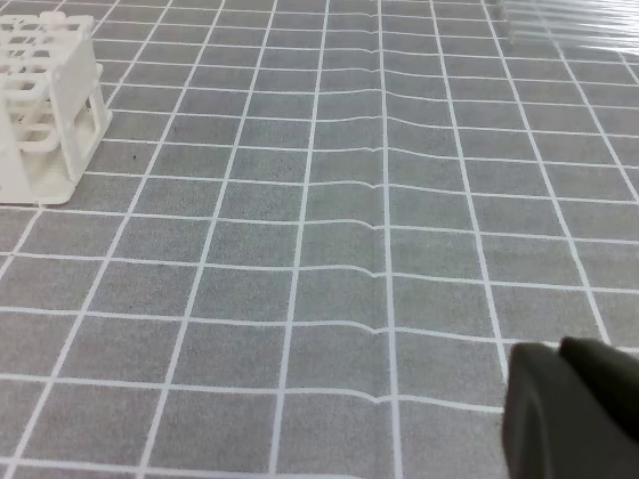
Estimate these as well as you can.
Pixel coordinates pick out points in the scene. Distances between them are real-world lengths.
Prompt: Work out how far pixel (430,189) is from pixel (14,327).
Response: 0.229 m

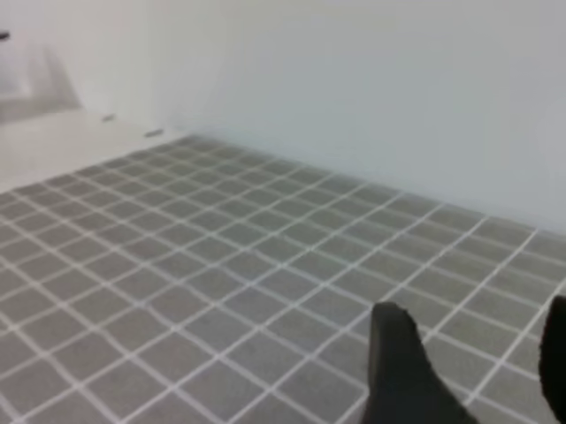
Prompt: Work out how far pixel (502,259) is from pixel (233,230).
Response: 0.244 m

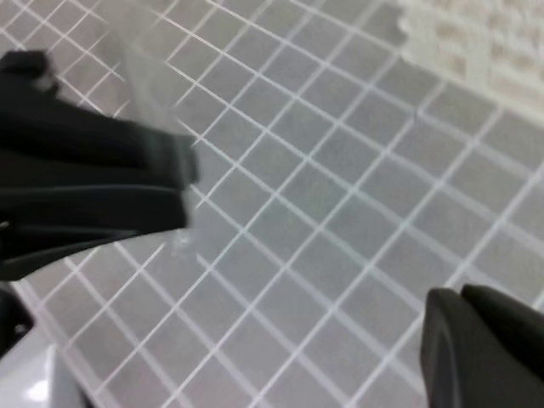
Prompt: Work out how far pixel (82,76) is from pixel (484,265).
Response: 0.415 m

